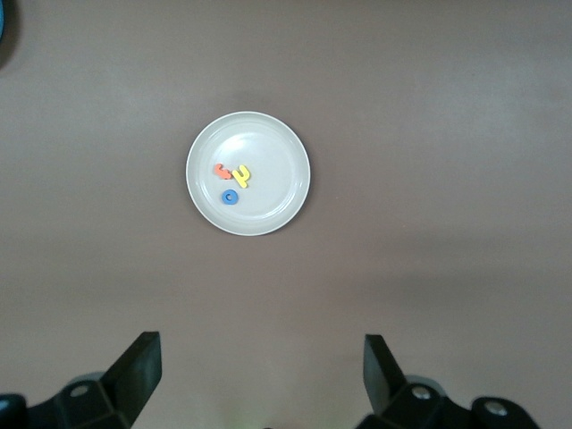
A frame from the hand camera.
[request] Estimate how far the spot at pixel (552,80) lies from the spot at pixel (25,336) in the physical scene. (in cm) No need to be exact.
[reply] 101
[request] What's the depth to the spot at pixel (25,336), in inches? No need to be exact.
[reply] 25
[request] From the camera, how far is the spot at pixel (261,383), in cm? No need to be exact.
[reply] 65
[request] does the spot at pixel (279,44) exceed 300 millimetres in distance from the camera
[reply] yes
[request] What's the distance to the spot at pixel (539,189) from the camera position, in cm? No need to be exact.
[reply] 58
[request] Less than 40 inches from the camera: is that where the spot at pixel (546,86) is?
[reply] yes
